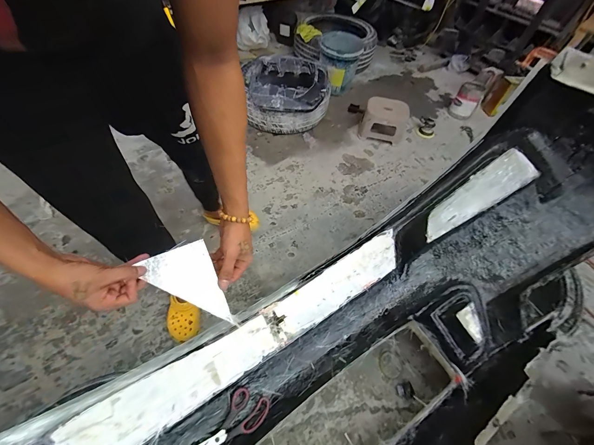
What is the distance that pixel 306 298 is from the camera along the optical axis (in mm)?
727

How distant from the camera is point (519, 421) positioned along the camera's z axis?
857 millimetres

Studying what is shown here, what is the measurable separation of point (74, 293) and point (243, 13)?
274.2 cm

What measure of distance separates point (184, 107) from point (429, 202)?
79.2 cm

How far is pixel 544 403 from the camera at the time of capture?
0.897 meters

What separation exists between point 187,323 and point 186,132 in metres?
0.641

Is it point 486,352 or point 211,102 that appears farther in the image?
point 486,352

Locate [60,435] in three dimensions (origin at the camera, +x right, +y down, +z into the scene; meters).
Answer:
(-0.422, 0.380, 0.466)

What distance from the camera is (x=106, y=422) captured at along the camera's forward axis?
0.497 m

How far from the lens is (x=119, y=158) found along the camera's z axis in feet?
1.853

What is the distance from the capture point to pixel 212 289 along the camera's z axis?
46.8cm

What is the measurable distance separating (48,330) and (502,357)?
144.8 centimetres

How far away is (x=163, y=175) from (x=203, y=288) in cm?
111.7

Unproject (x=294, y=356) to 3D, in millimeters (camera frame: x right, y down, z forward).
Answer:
(-7, 362, 707)

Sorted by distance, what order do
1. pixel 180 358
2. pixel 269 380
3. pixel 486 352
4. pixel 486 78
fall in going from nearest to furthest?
1. pixel 180 358
2. pixel 269 380
3. pixel 486 352
4. pixel 486 78

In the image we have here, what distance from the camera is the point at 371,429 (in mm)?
819

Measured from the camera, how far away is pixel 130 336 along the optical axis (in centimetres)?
91.9

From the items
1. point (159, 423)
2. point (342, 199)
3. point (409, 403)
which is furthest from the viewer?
point (342, 199)

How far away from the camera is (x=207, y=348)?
61.5cm

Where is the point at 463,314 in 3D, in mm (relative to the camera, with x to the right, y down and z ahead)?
(449, 247, 704)

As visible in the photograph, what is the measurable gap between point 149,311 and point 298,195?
0.826 m

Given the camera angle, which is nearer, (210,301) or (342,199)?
(210,301)

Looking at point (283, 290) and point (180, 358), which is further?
point (283, 290)
